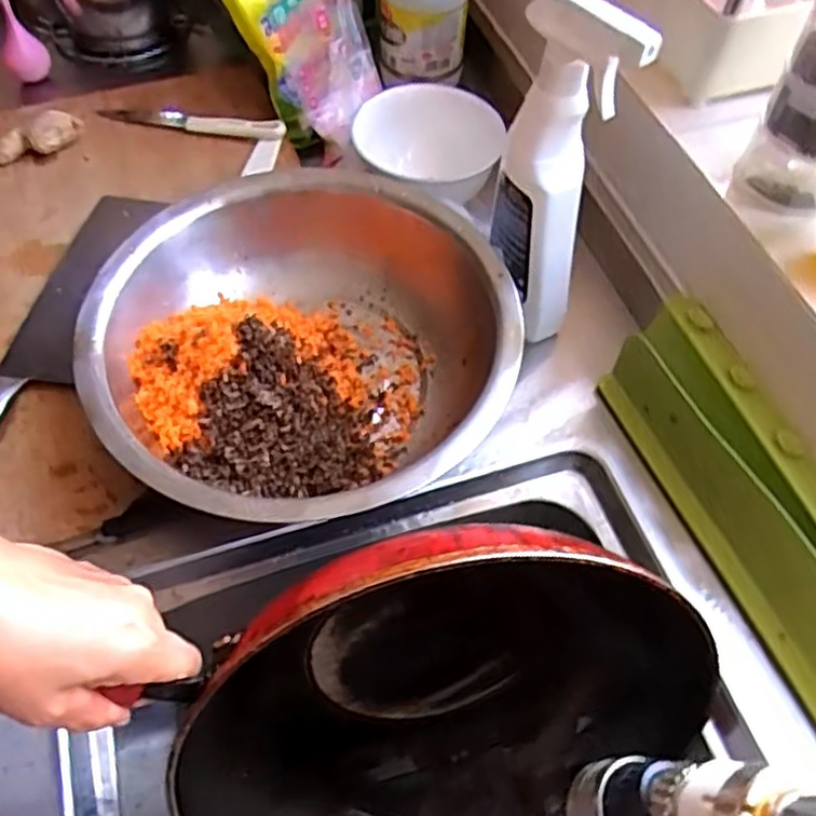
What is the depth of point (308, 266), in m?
0.51
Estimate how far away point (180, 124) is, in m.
0.74
